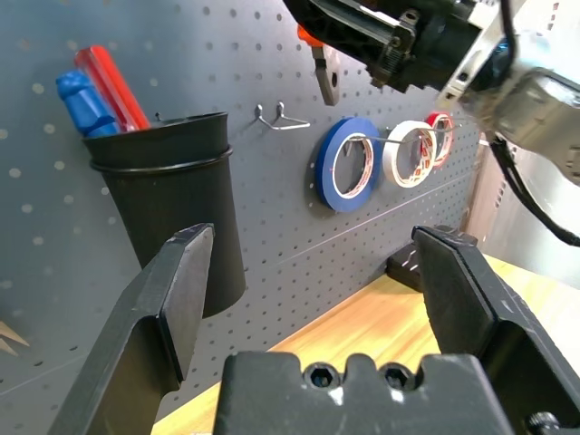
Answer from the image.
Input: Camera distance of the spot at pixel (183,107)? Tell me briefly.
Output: Somewhere near 0.285 meters.
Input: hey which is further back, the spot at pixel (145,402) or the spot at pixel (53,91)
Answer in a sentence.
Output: The spot at pixel (53,91), it's more distant.
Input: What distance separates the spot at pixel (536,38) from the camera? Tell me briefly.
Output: Approximately 0.213 meters.
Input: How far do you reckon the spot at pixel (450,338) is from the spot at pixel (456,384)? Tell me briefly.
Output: Estimated: 0.042 meters.
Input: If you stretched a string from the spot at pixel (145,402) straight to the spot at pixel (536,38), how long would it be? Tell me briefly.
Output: Roughly 0.270 meters in a straight line.
